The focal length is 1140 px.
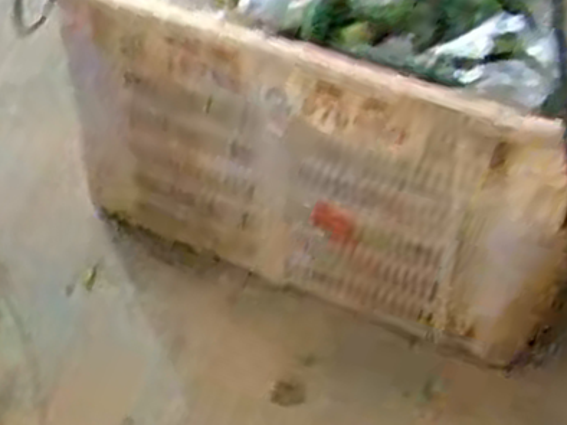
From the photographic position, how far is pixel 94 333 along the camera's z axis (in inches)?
48.47

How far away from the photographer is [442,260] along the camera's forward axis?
1.17 metres

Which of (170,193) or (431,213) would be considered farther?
(170,193)

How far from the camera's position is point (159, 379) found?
1237 millimetres

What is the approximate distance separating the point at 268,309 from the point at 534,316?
0.30m

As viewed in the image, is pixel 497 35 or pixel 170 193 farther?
pixel 170 193

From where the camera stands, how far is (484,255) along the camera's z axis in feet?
3.75

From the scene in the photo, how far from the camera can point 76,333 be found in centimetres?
122.1

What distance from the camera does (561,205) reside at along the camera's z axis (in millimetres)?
1067

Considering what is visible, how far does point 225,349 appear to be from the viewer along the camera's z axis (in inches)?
49.96

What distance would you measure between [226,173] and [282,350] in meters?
0.21

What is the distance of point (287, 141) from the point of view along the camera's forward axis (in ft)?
3.82

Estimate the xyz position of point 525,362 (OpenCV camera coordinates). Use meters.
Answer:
(0.256, 0.158, 1.210)

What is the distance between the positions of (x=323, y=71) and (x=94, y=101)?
1.022ft

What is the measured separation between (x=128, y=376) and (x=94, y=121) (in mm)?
288

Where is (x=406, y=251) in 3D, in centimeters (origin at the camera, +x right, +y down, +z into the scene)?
(12.8, 4.0, 118.5)

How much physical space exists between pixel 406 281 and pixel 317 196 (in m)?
0.13

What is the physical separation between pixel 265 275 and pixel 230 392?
0.14m

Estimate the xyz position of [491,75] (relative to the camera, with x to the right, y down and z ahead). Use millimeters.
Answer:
(210, -138, 1146)

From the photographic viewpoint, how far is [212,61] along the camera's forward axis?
114.2 cm

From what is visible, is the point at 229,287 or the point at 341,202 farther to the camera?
the point at 229,287
